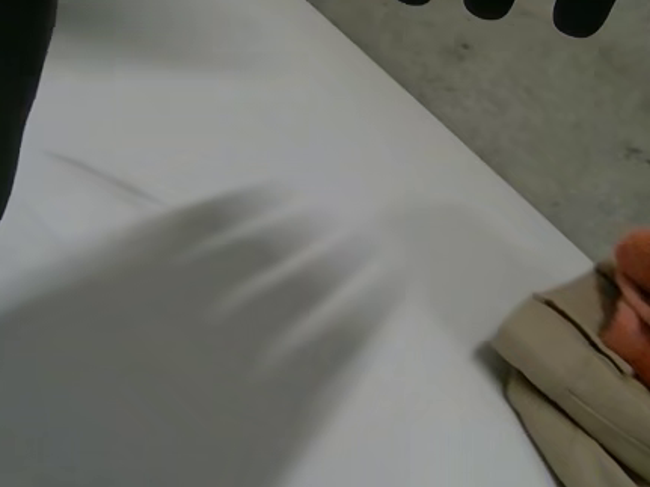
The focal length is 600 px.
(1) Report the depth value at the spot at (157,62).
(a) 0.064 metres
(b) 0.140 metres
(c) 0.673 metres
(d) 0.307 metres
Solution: d
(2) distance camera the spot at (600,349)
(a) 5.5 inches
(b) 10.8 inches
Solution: b
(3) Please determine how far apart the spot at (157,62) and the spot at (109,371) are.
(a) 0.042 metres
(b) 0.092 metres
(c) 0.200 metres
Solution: c
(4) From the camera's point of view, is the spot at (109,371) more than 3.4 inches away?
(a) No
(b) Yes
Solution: b
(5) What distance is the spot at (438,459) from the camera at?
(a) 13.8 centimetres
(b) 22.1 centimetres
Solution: b
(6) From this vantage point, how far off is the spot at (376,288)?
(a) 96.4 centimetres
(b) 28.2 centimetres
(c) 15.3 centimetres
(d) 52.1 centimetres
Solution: b
